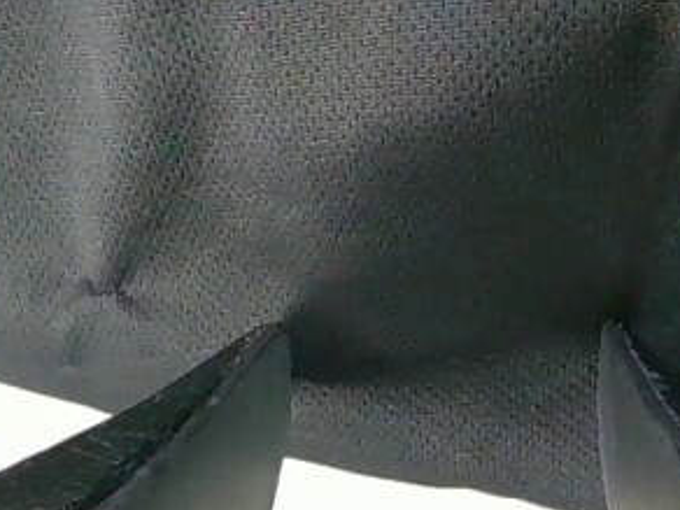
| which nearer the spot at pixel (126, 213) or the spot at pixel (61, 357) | The spot at pixel (126, 213) |
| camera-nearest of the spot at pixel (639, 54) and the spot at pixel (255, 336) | The spot at pixel (639, 54) |
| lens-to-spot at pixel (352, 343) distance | 15.0cm |
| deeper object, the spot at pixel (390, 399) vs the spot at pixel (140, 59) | The spot at pixel (390, 399) |
